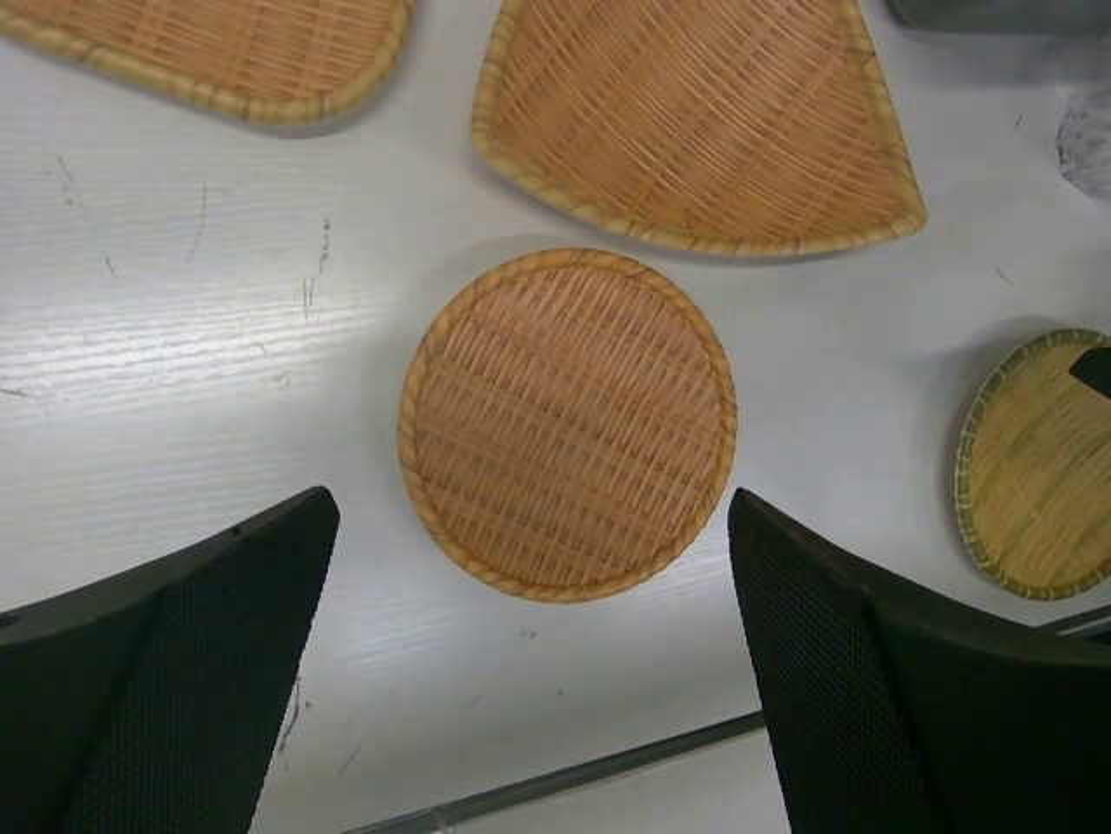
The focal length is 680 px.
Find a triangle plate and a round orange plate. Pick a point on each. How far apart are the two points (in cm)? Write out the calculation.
Triangle plate: pixel (695, 113), depth ≈ 35.2 cm
Round orange plate: pixel (568, 423), depth ≈ 34.9 cm
Difference across the image ≈ 17.3 cm
Depth difference = 35.2 − 34.9 = 0.3 cm
Straight-line distance = √(difference across the image² + depth difference²) = √(17.3² + 0.3²) = 17.3 cm
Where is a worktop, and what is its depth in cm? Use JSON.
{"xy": [174, 348], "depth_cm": 30.5}
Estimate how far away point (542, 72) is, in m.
0.319
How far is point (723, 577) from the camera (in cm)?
39.7
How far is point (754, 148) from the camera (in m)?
0.355
